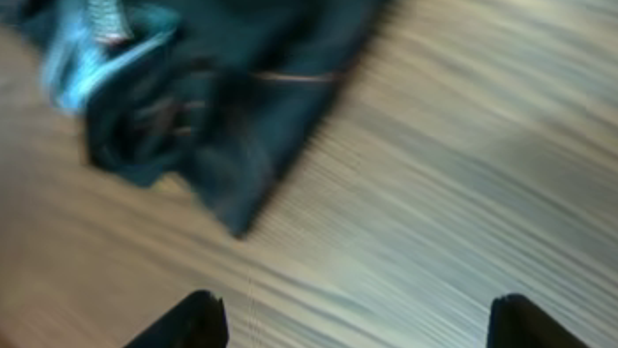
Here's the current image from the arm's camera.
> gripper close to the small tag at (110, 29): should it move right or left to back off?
right
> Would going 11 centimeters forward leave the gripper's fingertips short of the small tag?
yes
